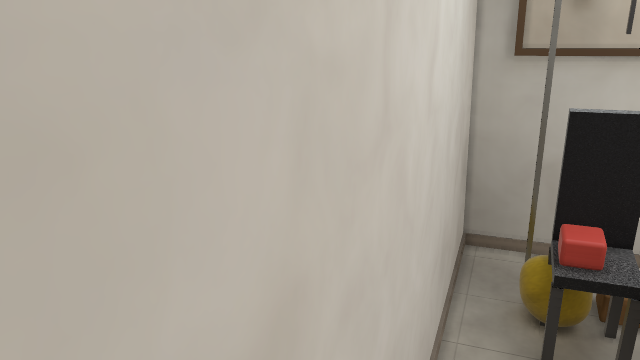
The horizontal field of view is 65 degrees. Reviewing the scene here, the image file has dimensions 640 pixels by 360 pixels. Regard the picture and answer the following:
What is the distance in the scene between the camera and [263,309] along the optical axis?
665mm

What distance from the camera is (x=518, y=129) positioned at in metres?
3.13

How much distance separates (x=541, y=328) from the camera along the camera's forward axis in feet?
8.86

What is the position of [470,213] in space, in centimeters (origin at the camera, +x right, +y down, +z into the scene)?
(102.7, 22.9, 345.3)

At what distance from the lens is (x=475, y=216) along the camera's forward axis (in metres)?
3.45

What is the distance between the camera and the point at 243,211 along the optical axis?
1.938 feet

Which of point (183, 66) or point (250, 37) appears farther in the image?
point (250, 37)

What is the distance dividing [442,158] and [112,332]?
190.4 centimetres

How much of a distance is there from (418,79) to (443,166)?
31.35 inches

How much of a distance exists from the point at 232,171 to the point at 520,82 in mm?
2845

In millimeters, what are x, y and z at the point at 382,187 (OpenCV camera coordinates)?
(150, 18, 1213)

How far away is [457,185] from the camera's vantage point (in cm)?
286.9

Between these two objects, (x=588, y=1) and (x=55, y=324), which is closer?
(x=55, y=324)

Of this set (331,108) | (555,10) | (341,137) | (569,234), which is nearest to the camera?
(331,108)

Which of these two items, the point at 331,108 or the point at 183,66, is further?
the point at 331,108

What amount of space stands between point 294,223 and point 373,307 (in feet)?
1.93

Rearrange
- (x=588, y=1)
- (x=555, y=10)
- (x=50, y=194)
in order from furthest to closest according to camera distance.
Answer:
1. (x=588, y=1)
2. (x=555, y=10)
3. (x=50, y=194)

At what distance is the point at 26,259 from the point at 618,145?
2.46 meters

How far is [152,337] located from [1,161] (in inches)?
8.59

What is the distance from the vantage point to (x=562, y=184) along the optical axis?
2.41m

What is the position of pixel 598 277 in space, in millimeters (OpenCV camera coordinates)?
(1218, 427, 2214)

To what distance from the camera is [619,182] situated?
2312 millimetres

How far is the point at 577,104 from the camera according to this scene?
2958 mm
